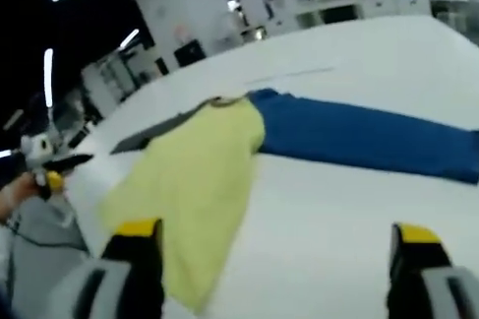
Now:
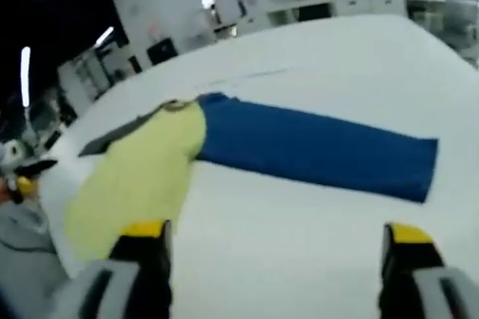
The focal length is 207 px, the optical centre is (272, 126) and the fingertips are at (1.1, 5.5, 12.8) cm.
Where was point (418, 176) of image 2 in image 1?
[470, 162]
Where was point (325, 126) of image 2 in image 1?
[378, 118]
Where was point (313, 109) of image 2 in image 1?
[363, 104]
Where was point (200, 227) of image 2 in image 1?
[265, 221]
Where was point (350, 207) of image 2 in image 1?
[416, 190]
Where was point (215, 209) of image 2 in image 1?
[288, 199]
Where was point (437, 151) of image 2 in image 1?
out of view
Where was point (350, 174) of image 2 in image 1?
[412, 161]
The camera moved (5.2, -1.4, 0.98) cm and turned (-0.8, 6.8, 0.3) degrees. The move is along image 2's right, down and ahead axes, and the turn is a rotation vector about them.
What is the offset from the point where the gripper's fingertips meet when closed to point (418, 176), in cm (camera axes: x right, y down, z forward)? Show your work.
In image 1: (470, 162)
Lens distortion: too large to triangulate
Estimated depth: about 16.5 cm
Right of the camera: about 14.6 cm
Down from the camera: about 5.1 cm
Offset = (right, down, depth) - fingertips = (14.6, 5.1, 16.5) - (1.1, 5.5, 12.8) = (13.5, -0.4, 3.7) cm
Would closing now pinch that exact spot? no
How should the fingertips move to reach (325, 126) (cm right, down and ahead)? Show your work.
In image 1: (378, 118)
Lens distortion: too large to triangulate
Estimated depth: about 26.8 cm
Right of the camera = (x - centre x) * depth / focal length = (325 - 272) * 26.8 / 207 = 6.9 cm
Down from the camera = (y - centre y) * depth / focal length = (126 - 126) * 26.8 / 207 = 0.0 cm
Offset = (right, down, depth) - fingertips = (6.9, 0.0, 26.8) - (1.1, 5.5, 12.8) = (5.8, -5.5, 14.0) cm
Would closing now pinch that exact spot? no
